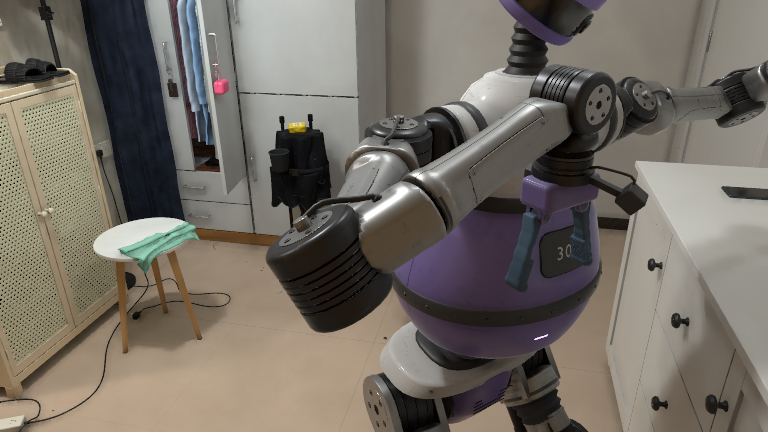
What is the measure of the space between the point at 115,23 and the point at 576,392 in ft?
8.157

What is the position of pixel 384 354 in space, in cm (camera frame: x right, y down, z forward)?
(0.1, 29.9, 119.8)

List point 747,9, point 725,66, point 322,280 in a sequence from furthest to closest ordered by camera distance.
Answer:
point 725,66, point 747,9, point 322,280

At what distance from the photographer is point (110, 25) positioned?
256.4cm

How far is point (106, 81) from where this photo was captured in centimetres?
264.4

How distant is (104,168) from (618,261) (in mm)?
2631

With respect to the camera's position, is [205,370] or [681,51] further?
[681,51]

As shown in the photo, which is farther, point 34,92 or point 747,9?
point 747,9

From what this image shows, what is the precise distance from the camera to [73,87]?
2.085 m

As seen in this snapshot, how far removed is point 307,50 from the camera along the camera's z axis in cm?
251.0

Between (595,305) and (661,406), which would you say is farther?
(595,305)

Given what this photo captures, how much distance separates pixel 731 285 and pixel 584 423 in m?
0.916

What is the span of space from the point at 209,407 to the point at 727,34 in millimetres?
2511

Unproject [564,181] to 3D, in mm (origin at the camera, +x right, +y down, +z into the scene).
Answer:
(198, -38, 608)

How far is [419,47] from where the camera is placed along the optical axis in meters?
2.991

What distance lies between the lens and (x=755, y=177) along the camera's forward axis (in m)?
1.631

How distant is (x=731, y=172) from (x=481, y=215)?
1189 mm

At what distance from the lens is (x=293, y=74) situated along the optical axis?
8.435ft

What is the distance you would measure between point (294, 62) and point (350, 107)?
326 mm

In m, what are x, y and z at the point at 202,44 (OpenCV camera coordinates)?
(-0.824, -0.778, 2.517)

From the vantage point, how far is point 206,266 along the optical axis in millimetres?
2809

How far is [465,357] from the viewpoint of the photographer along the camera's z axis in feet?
3.754

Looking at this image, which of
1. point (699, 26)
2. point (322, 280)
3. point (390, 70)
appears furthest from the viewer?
point (390, 70)
